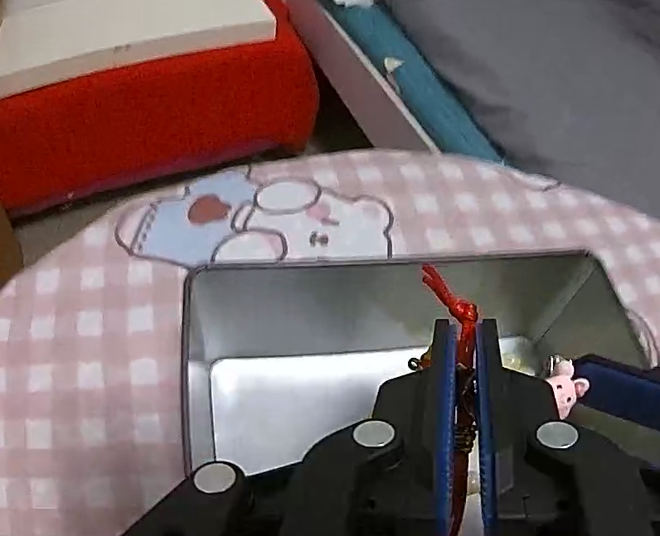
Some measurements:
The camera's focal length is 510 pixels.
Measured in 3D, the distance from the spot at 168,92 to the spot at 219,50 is 13.1cm.
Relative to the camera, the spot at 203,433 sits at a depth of 14.9cm.
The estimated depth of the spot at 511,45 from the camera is 80.0cm.
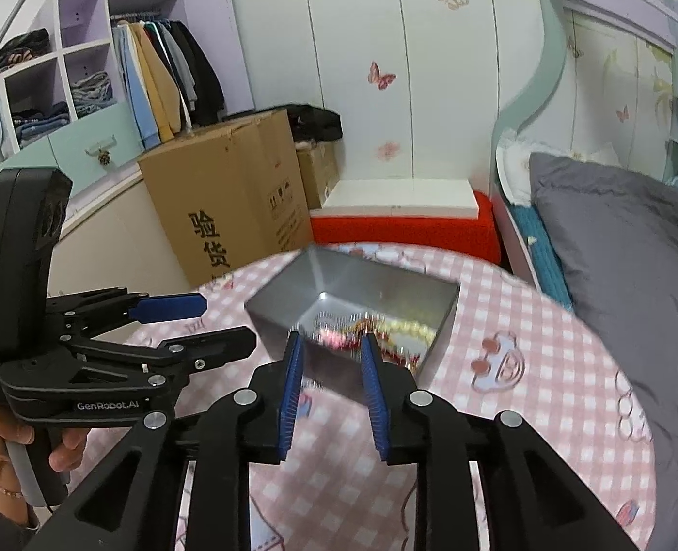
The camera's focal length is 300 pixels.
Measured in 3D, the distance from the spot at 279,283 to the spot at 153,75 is 110.8cm.
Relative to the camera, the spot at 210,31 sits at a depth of 94.6cm.
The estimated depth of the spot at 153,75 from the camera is 77.0cm.
